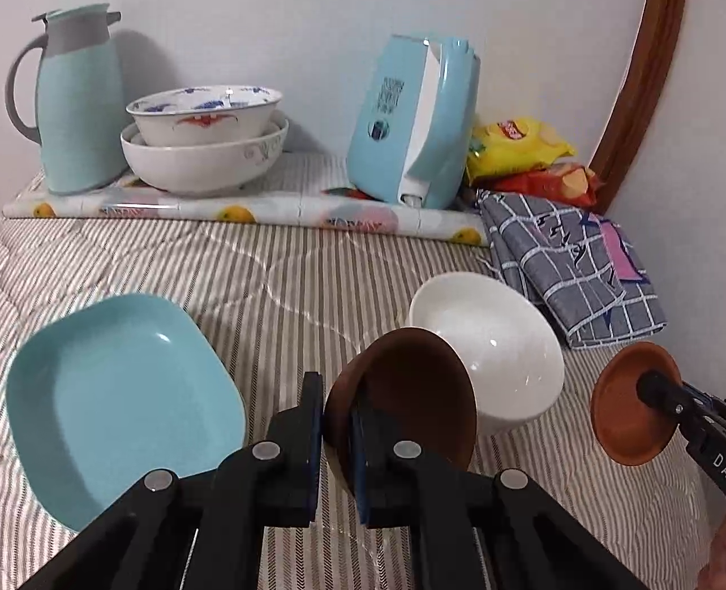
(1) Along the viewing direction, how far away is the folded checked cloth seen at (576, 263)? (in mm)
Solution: The folded checked cloth seen at (576, 263) sits about 357mm away.
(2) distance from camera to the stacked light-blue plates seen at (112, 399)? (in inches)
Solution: Looks like 6.8in.
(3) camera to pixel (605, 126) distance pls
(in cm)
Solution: I'd estimate 49.6cm.
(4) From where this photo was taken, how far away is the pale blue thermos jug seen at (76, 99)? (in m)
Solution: Looks like 0.244m.
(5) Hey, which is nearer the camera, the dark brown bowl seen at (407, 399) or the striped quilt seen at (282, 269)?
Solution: Closer: the dark brown bowl
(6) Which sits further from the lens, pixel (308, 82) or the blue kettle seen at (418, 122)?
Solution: pixel (308, 82)
